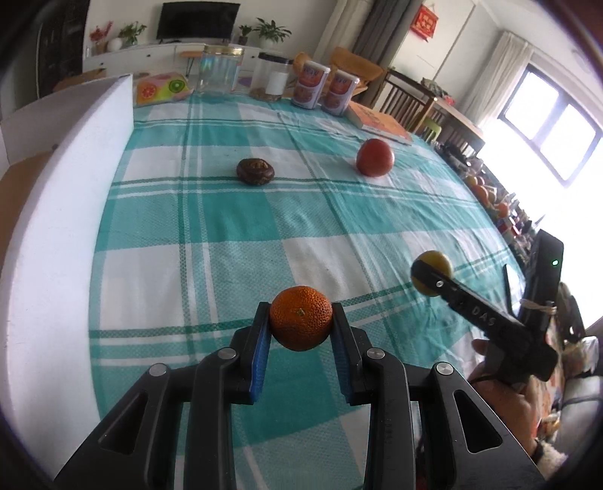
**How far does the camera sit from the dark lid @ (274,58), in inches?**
About 15.0 inches.

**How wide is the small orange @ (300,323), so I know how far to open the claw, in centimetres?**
About 2.9 centimetres.

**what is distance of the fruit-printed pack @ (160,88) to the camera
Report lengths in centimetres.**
About 31.7 centimetres.

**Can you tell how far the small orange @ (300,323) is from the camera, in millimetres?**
About 99 millimetres.

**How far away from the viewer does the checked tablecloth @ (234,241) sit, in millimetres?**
About 213 millimetres.

